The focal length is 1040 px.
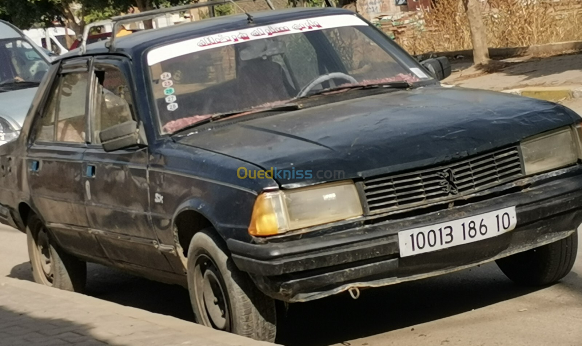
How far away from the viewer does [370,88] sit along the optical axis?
19.7 ft

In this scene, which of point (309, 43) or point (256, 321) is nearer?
point (256, 321)

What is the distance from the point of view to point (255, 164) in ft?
15.5

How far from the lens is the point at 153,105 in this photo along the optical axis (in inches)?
223

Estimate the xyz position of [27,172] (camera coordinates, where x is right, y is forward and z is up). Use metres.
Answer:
(-1.81, 7.11, 0.01)

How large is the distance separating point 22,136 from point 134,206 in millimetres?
2060

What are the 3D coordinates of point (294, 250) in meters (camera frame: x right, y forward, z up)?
(0.02, 4.52, -0.34)

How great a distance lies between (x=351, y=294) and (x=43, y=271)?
3468 mm

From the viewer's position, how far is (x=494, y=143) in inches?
193

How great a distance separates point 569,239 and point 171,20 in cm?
3413

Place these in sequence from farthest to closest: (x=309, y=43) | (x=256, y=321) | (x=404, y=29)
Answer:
(x=404, y=29) > (x=309, y=43) > (x=256, y=321)

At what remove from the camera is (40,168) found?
6.90 meters

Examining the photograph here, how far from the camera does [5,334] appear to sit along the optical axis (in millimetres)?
5742

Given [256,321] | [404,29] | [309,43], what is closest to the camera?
[256,321]

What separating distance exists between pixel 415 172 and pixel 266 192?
2.29 feet

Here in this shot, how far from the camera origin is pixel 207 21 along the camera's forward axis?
6.45m

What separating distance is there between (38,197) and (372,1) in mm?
30153

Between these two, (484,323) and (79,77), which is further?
(79,77)

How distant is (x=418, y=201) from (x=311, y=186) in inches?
20.1

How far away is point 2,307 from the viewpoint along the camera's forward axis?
21.5ft

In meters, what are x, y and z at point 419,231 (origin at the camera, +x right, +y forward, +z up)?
(0.58, 4.68, -0.27)

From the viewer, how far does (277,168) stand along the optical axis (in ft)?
15.2
